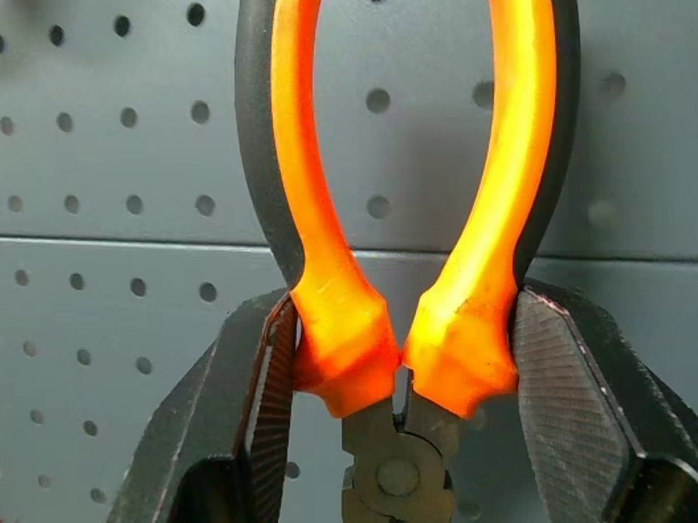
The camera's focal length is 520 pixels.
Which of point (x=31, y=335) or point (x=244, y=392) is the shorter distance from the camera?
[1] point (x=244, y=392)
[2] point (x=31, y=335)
1
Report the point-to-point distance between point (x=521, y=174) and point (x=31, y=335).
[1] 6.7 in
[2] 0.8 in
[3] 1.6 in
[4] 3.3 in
1
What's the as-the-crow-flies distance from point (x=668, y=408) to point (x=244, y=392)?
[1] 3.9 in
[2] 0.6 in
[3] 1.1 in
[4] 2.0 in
4
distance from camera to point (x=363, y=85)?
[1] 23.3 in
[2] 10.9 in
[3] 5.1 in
3
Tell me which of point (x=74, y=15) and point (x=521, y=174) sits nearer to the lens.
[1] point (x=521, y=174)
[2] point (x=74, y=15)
1
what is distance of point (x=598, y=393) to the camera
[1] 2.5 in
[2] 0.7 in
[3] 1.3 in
1
